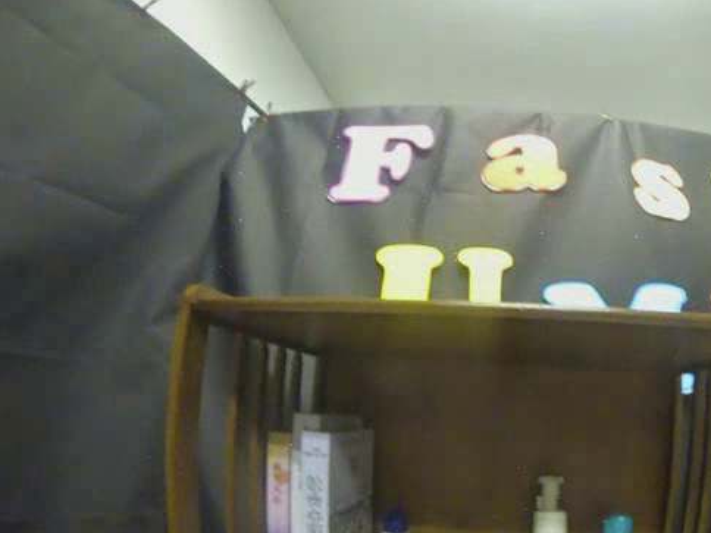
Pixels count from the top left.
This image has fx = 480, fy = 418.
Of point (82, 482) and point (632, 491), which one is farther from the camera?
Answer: point (82, 482)
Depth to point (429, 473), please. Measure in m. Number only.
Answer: 0.63
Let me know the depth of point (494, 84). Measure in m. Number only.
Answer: 2.54
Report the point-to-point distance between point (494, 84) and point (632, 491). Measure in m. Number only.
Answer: 2.59
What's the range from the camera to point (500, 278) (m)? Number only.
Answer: 1.15
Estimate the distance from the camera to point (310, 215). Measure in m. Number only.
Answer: 1.38
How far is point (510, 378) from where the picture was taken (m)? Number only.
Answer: 0.65
